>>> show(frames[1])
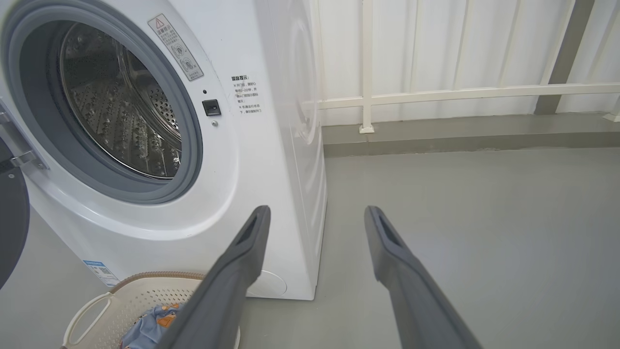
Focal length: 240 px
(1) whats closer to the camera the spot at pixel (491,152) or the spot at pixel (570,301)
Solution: the spot at pixel (570,301)
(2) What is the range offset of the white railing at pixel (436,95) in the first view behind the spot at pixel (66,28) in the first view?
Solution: 27.7 inches
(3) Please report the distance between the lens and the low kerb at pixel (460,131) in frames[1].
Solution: 44.1 inches
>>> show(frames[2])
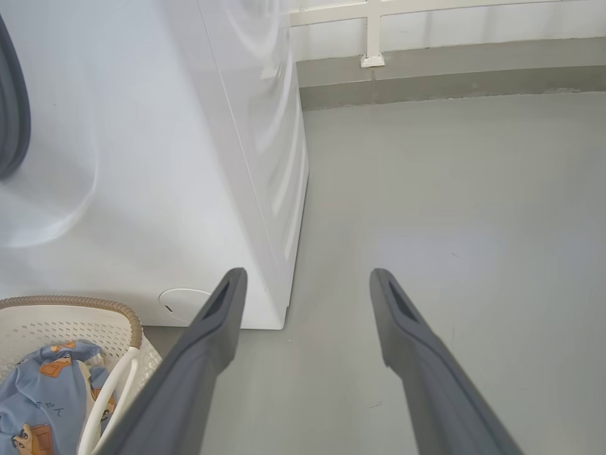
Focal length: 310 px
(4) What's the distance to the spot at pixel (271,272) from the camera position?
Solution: 15.2 inches
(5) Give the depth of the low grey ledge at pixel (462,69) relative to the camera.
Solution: 35.8 inches
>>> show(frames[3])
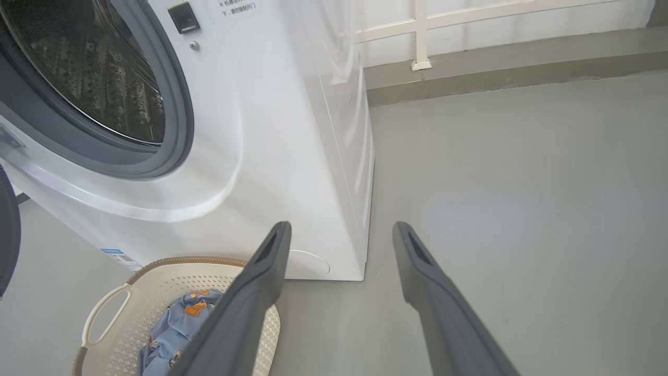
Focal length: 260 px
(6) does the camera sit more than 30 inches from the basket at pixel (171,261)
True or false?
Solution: false
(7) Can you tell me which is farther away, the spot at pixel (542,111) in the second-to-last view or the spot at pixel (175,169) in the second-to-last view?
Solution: the spot at pixel (542,111) in the second-to-last view
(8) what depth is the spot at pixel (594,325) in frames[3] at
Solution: 13.9 inches
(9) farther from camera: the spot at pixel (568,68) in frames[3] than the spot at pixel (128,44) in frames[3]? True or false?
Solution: true
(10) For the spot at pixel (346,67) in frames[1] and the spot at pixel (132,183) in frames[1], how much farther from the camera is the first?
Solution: 24.1 inches
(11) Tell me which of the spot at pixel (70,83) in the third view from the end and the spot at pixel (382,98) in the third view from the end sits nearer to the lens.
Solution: the spot at pixel (70,83) in the third view from the end
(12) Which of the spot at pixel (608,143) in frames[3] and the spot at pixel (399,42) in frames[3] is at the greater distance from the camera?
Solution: the spot at pixel (399,42) in frames[3]
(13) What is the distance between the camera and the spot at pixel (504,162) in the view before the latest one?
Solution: 27.1 inches
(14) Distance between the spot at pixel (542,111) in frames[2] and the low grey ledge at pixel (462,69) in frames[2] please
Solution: 9.6 inches
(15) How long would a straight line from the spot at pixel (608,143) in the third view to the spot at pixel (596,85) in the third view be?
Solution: 14.0 inches
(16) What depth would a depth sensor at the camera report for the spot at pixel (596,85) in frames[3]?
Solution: 31.8 inches
